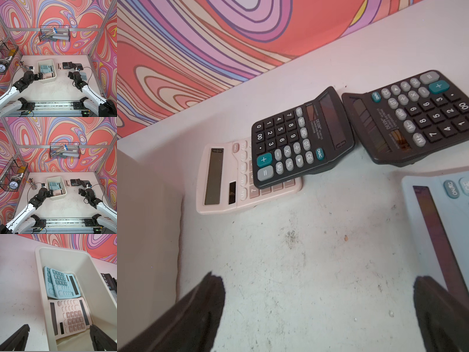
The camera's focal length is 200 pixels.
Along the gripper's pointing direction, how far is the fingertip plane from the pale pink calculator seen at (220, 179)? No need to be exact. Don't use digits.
eight inches
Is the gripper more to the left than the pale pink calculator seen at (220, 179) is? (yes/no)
no
